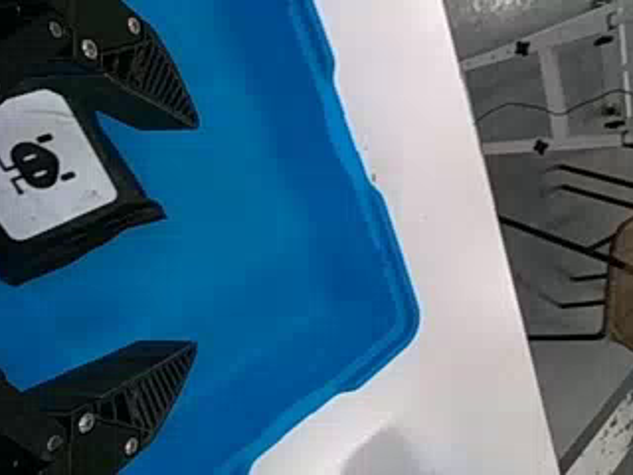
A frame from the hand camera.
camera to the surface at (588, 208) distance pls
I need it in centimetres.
The distance from the camera to the surface at (588, 208) is 189.7 centimetres.
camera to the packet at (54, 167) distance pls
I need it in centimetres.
The distance from the camera to the packet at (54, 167) is 23.5 centimetres.
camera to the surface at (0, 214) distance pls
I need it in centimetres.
The distance from the camera to the surface at (0, 214) is 22.9 centimetres.
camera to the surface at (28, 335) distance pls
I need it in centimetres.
The distance from the camera to the surface at (28, 335) is 26.9 centimetres.
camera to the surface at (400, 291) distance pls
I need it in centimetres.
The distance from the camera to the surface at (400, 291) is 31.8 centimetres.
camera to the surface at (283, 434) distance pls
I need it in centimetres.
The distance from the camera to the surface at (283, 434) is 28.7 centimetres.
